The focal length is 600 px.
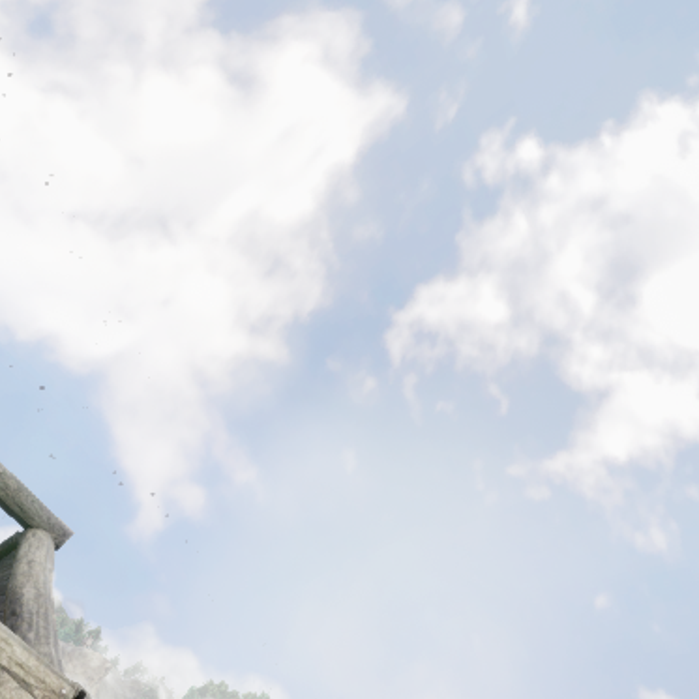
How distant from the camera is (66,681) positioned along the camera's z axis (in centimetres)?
352

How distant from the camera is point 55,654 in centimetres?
407

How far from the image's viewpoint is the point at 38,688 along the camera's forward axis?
11.1 ft

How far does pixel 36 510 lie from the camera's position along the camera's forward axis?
26.1 feet

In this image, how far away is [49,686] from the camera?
3.42 m
